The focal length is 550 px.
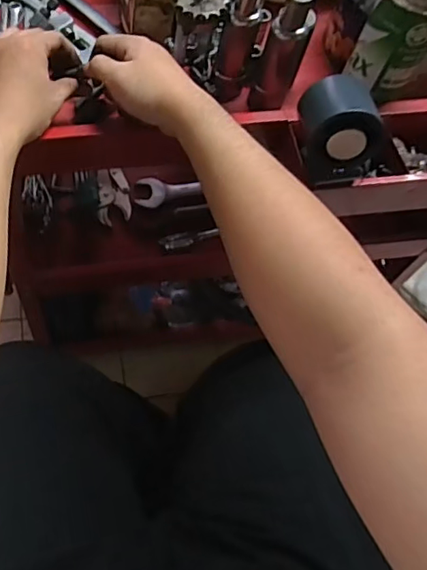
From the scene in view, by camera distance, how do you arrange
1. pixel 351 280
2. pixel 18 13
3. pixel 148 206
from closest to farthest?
pixel 351 280 < pixel 18 13 < pixel 148 206

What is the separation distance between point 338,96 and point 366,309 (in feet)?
0.71

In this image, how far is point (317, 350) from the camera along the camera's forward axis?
351mm

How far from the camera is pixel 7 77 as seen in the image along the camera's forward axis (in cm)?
44.7

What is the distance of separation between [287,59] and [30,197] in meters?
0.45

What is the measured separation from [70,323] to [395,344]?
0.84 meters

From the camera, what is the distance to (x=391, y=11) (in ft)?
1.67

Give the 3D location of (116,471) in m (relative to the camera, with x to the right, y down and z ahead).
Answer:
(-0.114, 0.207, 0.632)

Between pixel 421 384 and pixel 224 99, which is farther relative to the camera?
pixel 224 99

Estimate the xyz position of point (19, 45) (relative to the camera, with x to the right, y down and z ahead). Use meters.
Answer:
(-0.173, -0.215, 0.447)

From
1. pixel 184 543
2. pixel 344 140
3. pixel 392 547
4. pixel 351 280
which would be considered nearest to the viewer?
pixel 392 547

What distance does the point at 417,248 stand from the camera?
0.95 metres

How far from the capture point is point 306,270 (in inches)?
14.13

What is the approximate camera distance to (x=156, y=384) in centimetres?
120.4

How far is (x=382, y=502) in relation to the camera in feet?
0.99

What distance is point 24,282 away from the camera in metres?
0.81

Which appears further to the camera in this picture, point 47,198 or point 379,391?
point 47,198

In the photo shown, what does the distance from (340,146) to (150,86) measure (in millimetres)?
170

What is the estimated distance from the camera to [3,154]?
0.41 meters

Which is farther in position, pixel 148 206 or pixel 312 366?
pixel 148 206

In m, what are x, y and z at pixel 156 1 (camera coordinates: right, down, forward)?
(-0.066, -0.326, 0.592)

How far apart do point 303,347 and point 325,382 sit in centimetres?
2.4

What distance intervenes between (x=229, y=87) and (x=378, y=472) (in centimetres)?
45.5
